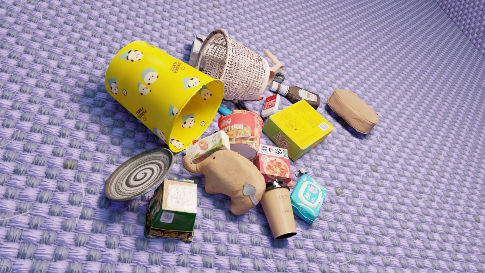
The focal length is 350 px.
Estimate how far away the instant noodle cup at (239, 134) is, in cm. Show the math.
Edges: (250, 111), (250, 161)
True span ~ 14.5 cm
Apparent span = 161 - 111 = 50 px
Depth = focal length * true span / apparent span = 350 * 14.5 / 50 = 101.5 cm
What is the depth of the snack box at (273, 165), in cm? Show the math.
Edges: (267, 145), (267, 182)
True span ~ 11.3 cm
Apparent span = 182 - 145 = 37 px
Depth = focal length * true span / apparent span = 350 * 11.3 / 37 = 106.9 cm
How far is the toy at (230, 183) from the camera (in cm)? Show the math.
Edges: (185, 155), (251, 208)
True span ~ 22.1 cm
Apparent span = sqrt((251 - 185)**2 + (208 - 155)**2) = 85 px
Depth = focal length * true span / apparent span = 350 * 22.1 / 85 = 91.0 cm
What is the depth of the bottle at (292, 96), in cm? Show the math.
Edges: (270, 88), (320, 101)
True span ~ 19.8 cm
Apparent span = sqrt((320 - 270)**2 + (101 - 88)**2) = 52 px
Depth = focal length * true span / apparent span = 350 * 19.8 / 52 = 133.3 cm
